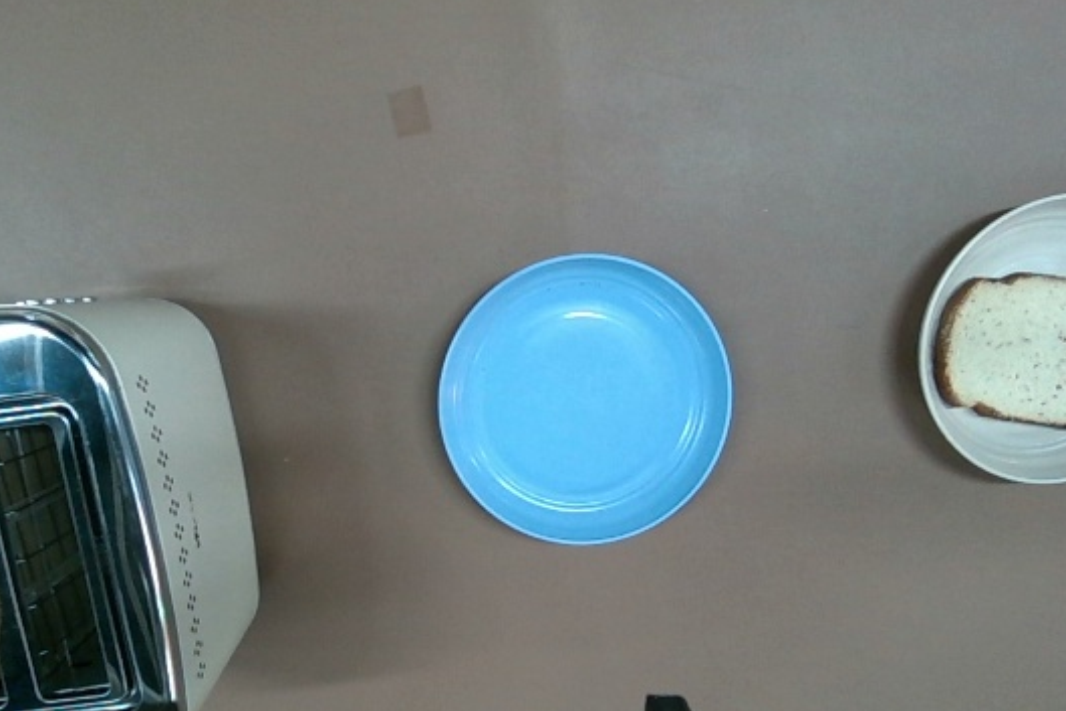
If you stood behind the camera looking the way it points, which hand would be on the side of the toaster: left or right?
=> left
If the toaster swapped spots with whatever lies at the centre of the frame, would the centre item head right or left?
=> left
